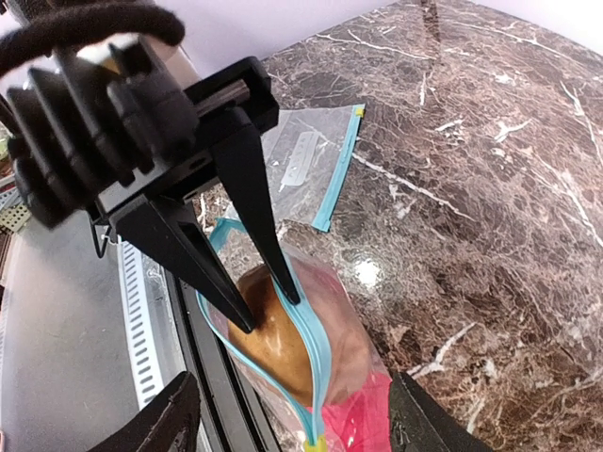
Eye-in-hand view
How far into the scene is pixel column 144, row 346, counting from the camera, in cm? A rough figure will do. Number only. 30
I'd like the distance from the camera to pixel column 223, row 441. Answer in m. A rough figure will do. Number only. 0.23
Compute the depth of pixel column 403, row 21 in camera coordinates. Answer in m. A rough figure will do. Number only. 0.54
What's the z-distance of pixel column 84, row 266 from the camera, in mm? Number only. 415
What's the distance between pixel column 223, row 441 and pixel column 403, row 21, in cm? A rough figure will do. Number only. 73
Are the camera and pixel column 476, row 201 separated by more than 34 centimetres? Nope
